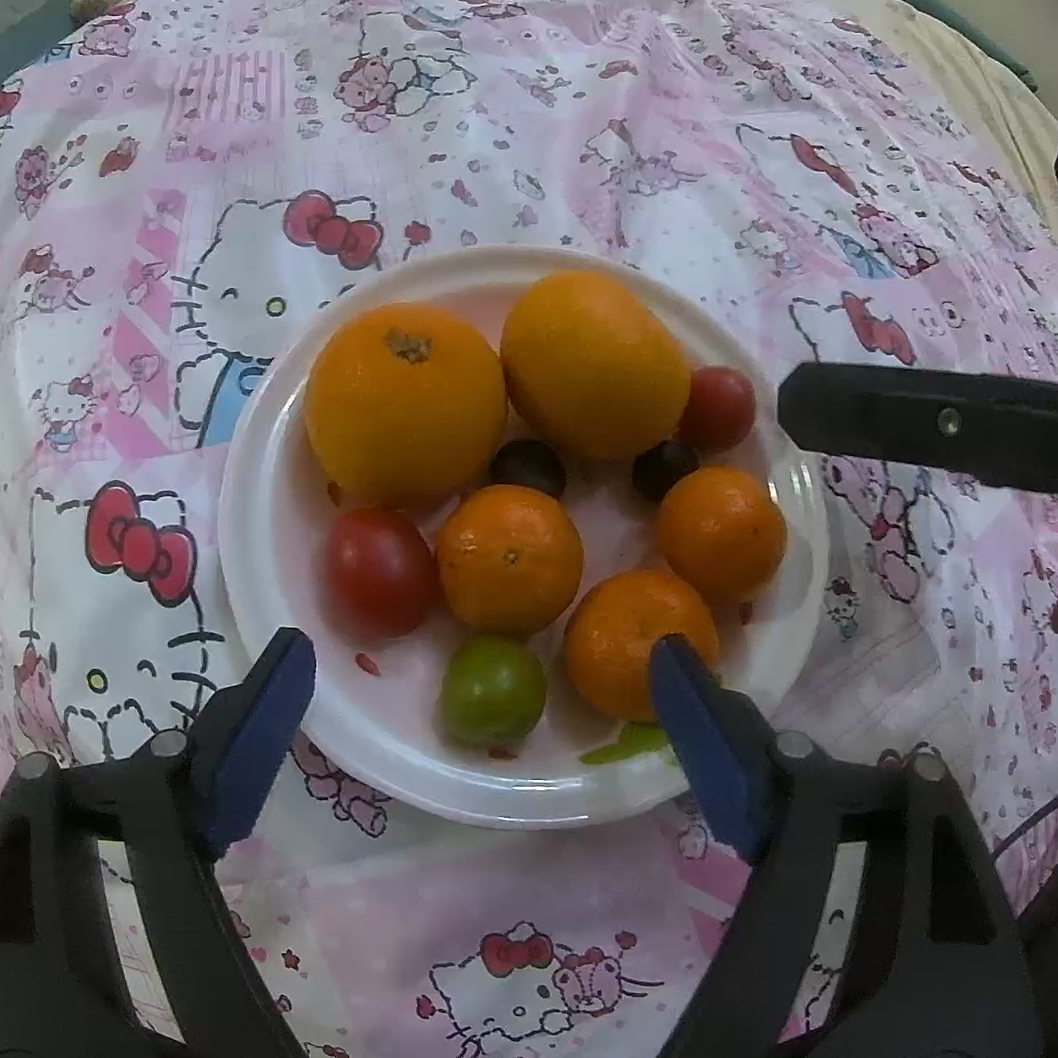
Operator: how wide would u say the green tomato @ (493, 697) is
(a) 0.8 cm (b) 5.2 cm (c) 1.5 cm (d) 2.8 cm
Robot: d
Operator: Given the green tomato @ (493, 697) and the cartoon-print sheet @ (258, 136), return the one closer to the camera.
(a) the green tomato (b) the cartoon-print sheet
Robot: a
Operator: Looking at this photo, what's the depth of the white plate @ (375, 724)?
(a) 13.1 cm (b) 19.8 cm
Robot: a
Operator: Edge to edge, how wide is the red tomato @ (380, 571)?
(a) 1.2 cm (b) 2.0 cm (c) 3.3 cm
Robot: c
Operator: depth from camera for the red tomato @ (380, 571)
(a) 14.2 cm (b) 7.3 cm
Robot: a
